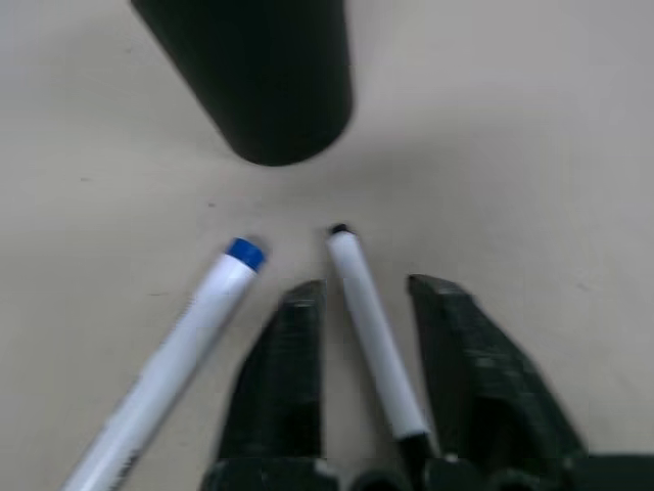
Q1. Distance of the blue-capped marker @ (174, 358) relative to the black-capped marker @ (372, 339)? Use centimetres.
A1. Roughly 6.3 cm in a straight line.

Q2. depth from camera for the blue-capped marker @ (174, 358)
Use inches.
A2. Its depth is about 4.9 in.

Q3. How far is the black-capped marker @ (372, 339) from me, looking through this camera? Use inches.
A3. Roughly 4.6 in from the viewpoint.

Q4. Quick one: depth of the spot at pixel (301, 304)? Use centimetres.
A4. Around 8.4 cm.

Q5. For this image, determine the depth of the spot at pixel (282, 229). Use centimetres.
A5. Roughly 14.9 cm from the viewpoint.

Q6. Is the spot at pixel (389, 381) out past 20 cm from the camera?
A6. no

